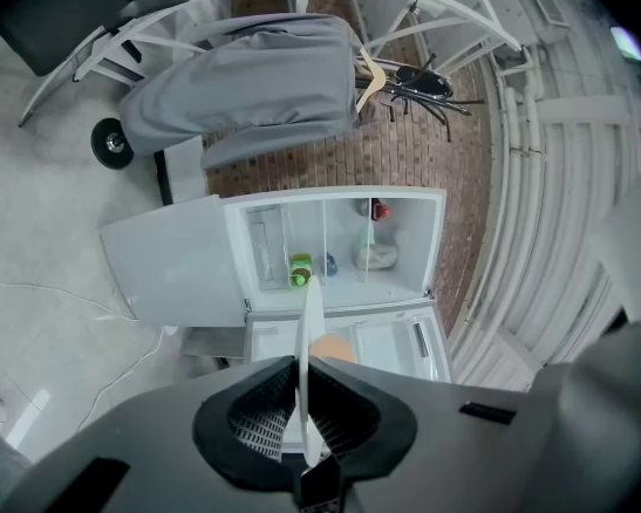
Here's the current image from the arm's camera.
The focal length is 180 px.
Input: From the camera, how far is the spot at pixel (250, 310)? [millimetres] No need to be exact. Leave out the unit.
Output: 683
Input: How do the spot at pixel (414, 214) and the spot at pixel (293, 247) compare, which is closer to the camera?
Output: spot at pixel (414, 214)
Input: I'd like the distance from the camera to the spot at pixel (156, 377). [millimetres] No need to be exact. Leave out the unit.
Output: 624
Input: How do the spot at pixel (302, 172) and the spot at pixel (451, 217) compare, which is closer to the camera?
Output: spot at pixel (302, 172)
